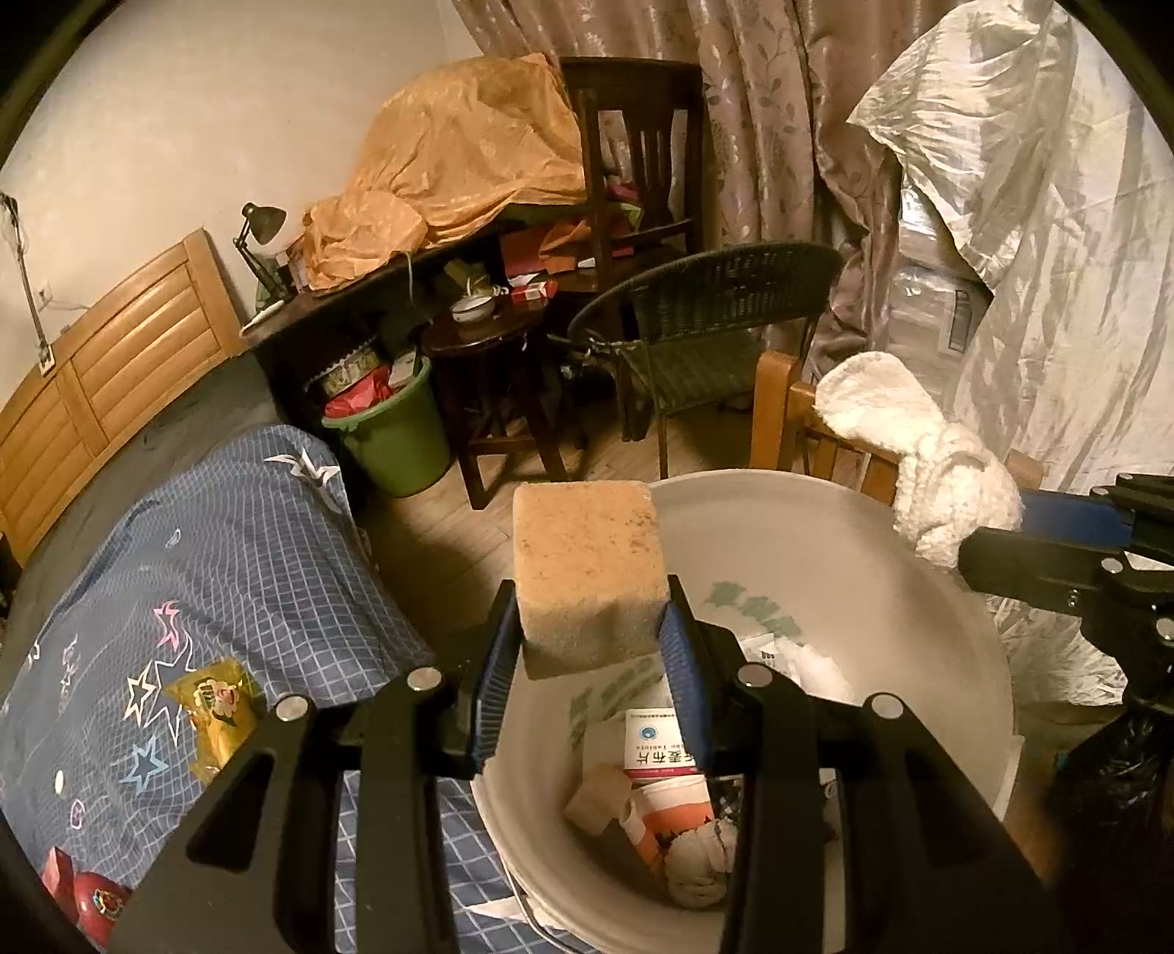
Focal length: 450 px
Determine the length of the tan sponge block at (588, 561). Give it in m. 0.051
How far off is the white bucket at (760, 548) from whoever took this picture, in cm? 27.4
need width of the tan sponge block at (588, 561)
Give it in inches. 1.4
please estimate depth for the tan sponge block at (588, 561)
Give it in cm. 10.7
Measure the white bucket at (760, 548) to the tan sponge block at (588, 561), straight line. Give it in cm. 20.1
